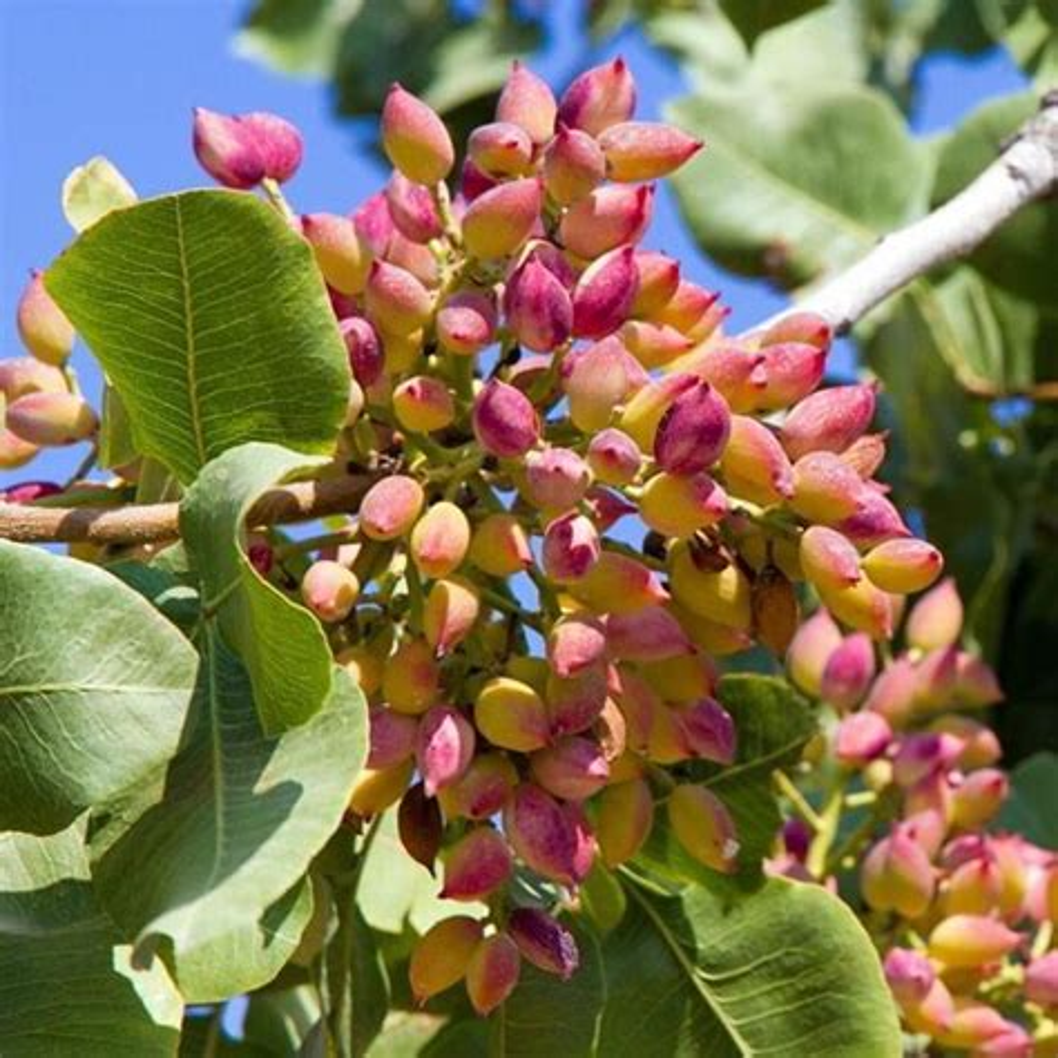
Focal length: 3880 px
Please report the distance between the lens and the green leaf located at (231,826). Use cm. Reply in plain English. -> It's about 88 centimeters away.
